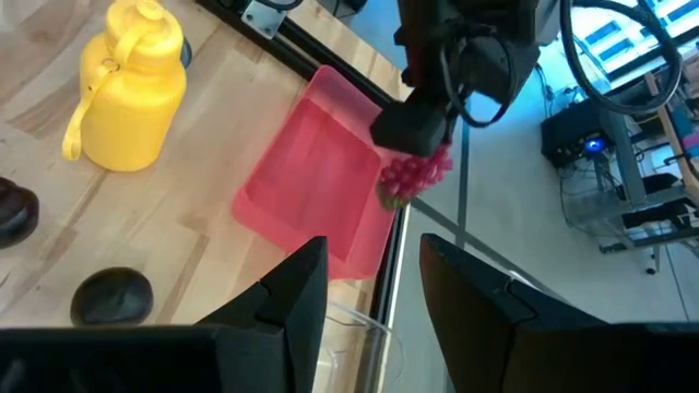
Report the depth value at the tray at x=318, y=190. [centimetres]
50.2 cm
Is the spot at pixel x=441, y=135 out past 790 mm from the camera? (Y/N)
N
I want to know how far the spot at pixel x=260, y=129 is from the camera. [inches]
19.0 in
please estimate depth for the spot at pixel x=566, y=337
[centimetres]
4.6 cm
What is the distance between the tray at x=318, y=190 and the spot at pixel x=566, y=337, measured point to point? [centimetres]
46.2 cm
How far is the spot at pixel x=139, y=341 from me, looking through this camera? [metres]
0.035 m
